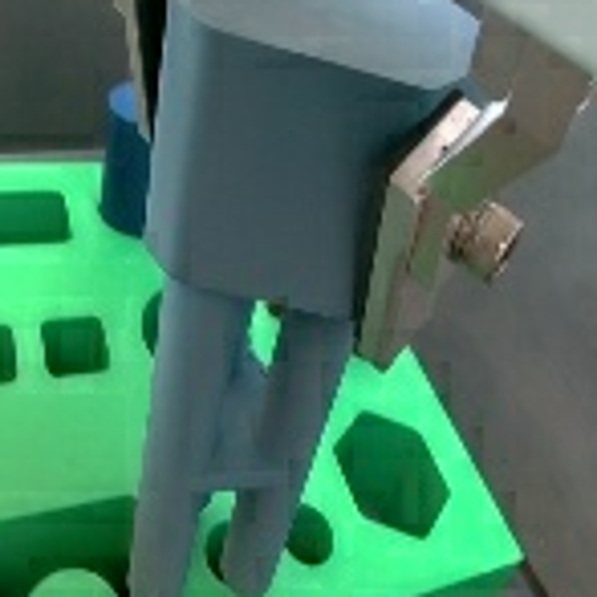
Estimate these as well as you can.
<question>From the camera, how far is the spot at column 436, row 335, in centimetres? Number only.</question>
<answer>40.3</answer>
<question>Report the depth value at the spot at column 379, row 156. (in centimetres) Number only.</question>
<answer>12.4</answer>
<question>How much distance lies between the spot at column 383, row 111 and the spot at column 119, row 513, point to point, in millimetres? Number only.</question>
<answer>172</answer>
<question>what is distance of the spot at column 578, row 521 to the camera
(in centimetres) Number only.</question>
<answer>33.0</answer>
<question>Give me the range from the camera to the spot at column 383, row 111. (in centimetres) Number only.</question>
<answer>11.9</answer>
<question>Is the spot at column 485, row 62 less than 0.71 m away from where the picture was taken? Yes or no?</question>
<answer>yes</answer>
